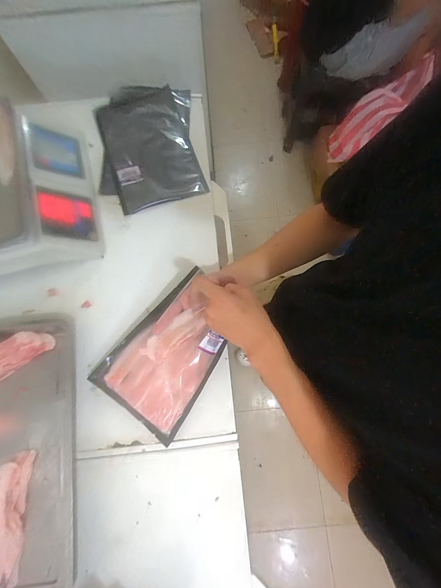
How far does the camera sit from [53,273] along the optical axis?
53.8cm

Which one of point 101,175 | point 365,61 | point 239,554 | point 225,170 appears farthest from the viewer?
point 225,170

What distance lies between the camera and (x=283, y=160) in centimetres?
185.0

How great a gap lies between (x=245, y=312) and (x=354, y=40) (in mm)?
1430

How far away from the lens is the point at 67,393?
1.586 ft

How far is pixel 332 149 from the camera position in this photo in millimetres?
1352

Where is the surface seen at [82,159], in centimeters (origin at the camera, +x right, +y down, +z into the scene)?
(-31.9, -30.8, 58.9)

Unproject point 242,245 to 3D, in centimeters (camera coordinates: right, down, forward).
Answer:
(14.2, -31.7, 164.3)

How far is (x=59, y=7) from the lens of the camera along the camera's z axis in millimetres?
767

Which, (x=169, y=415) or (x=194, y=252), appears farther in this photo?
(x=194, y=252)

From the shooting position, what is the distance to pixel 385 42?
3.571 feet

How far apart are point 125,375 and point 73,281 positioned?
0.767ft

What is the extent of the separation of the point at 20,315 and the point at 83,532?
1.382 feet

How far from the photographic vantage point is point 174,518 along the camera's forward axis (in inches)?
17.44

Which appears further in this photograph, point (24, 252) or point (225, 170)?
point (225, 170)

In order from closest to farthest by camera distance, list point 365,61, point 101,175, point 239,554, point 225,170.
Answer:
point 239,554 → point 101,175 → point 365,61 → point 225,170

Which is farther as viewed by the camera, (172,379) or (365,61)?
(365,61)

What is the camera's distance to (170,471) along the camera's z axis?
1.511 ft

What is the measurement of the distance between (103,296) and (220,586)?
0.572 metres

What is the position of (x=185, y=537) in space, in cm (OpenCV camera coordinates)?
(-6.2, 43.2, 43.5)

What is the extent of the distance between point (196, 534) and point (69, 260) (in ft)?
1.902

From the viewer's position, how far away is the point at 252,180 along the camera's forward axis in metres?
1.757

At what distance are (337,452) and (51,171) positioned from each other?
72.1 cm
